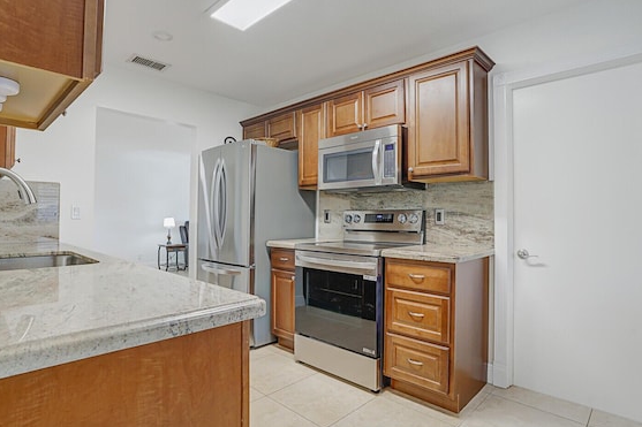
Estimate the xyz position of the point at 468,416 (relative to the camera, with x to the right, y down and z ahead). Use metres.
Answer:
(0.83, 1.14, 2.14)

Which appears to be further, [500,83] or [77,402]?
[500,83]

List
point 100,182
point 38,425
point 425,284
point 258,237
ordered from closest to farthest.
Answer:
point 38,425
point 425,284
point 258,237
point 100,182

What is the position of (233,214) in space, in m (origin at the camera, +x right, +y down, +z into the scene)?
(-0.76, 0.01, 3.27)

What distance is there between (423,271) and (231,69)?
2387 mm

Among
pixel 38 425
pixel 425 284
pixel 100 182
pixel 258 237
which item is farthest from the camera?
pixel 100 182

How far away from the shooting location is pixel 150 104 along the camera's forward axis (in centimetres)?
344

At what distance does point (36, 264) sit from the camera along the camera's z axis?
6.19 ft

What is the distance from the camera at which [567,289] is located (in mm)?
2348

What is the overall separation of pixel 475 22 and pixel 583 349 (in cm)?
218

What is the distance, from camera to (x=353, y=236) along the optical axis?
3321 millimetres

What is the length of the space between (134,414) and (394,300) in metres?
1.86

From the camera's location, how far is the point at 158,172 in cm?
812

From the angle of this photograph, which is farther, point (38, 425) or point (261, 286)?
point (261, 286)

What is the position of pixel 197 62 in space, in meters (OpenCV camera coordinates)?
(-1.04, -1.28, 3.13)

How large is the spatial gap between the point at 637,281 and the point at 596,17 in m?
1.56

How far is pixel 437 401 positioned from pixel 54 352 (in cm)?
218

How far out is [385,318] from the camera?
2.39 meters

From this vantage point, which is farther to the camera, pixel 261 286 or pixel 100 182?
pixel 100 182

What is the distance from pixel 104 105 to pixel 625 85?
3.76m

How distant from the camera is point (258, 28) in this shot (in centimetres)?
256

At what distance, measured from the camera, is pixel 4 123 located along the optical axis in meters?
1.17

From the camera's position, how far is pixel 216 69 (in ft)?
10.8
